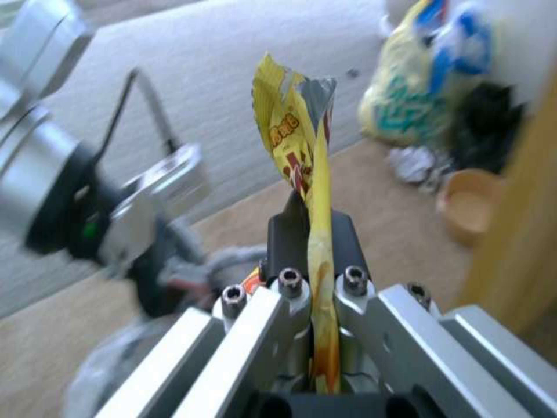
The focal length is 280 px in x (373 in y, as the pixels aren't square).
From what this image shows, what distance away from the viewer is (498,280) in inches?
10.95

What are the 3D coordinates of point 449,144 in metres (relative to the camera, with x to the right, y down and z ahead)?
(0.495, -0.141, 0.816)

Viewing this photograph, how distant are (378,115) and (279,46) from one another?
35.82 inches

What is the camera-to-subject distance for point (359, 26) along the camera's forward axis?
168.2 cm

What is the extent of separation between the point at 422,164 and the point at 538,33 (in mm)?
346

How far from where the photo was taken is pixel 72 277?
2.263 feet

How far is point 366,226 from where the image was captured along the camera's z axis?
0.734 metres

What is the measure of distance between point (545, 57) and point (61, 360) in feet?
4.006

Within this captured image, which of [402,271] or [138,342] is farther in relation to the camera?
[402,271]

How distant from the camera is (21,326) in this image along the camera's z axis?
60.4cm

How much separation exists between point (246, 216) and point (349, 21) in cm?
139.9

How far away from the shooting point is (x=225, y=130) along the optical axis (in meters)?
1.093

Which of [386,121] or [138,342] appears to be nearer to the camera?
[138,342]

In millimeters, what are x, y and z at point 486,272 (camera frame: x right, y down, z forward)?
(211, 49, 284)

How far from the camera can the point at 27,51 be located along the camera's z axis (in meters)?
0.161

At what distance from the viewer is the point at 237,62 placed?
1.485 m

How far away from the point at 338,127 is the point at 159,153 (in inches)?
26.31

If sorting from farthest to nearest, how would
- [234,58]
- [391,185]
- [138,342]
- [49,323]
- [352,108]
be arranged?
[234,58], [352,108], [391,185], [49,323], [138,342]

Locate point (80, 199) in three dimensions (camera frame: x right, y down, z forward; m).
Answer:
(-0.129, -0.005, 0.179)

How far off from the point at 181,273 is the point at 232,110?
3.434ft

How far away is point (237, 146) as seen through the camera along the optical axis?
102.3 centimetres

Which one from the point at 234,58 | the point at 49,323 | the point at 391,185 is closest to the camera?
the point at 49,323
